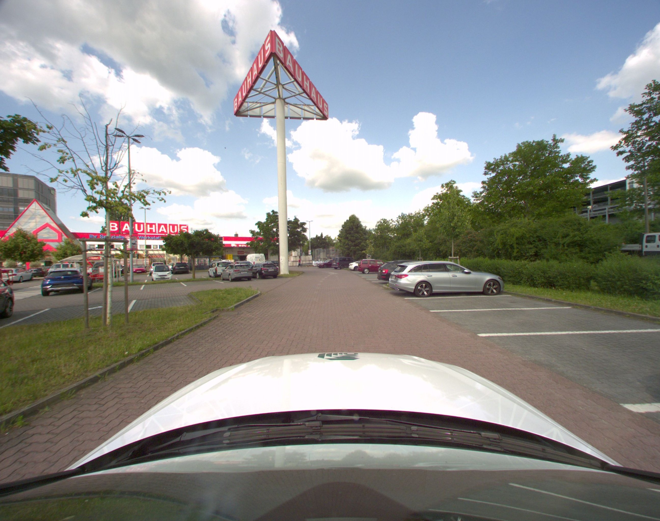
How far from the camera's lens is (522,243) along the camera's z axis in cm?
1576

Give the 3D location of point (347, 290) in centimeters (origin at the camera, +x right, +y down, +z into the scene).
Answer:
(66, 157, 1254)

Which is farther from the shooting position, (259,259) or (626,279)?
(259,259)

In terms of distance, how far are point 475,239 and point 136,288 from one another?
89.0ft

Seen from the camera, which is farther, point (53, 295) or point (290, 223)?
point (290, 223)

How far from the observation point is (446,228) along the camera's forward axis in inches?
529

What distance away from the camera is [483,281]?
10.0m

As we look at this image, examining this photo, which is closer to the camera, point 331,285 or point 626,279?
point 626,279

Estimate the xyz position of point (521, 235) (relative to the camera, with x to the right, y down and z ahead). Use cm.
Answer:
(1213, -150, 1600)

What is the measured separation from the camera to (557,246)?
14427mm

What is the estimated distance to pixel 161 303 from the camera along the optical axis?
10146 mm

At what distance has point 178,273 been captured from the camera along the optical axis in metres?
36.3

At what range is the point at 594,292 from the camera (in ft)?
28.8

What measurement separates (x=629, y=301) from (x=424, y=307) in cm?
581

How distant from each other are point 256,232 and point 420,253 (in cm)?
1907

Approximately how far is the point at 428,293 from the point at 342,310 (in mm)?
4256

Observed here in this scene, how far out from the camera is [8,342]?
4669 millimetres

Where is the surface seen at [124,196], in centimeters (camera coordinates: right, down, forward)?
(-475, -141, 559)

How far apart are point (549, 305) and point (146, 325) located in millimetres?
11129

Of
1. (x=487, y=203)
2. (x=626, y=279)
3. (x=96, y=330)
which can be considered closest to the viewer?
(x=96, y=330)

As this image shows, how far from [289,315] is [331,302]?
231 cm

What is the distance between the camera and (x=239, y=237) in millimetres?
78914

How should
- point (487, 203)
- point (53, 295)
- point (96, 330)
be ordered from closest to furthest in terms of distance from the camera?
point (96, 330) < point (53, 295) < point (487, 203)
